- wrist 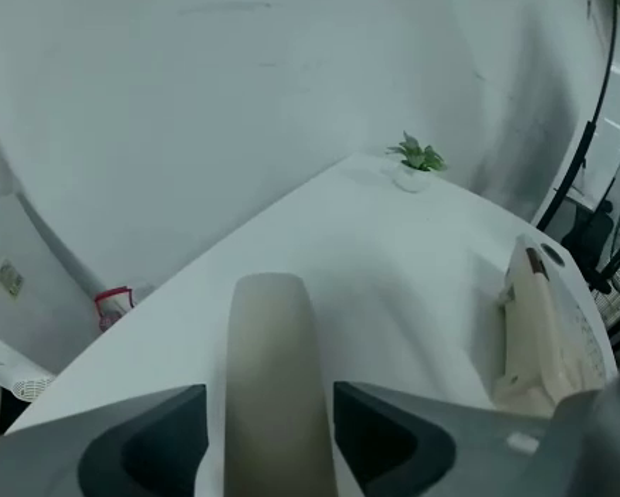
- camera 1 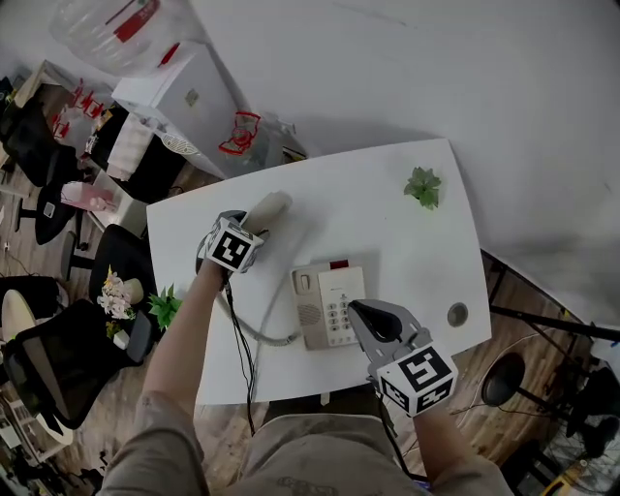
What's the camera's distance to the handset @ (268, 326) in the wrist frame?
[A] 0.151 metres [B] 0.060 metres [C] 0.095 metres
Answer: [C] 0.095 metres
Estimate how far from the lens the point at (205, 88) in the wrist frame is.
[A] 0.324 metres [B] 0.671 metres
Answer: [A] 0.324 metres
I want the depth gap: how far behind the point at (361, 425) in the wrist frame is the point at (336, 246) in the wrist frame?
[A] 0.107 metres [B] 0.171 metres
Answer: [B] 0.171 metres
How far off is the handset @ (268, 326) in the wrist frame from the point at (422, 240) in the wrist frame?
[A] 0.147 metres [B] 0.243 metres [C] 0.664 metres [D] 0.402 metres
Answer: [B] 0.243 metres
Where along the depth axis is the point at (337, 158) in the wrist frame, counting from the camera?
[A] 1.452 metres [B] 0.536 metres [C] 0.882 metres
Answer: [B] 0.536 metres
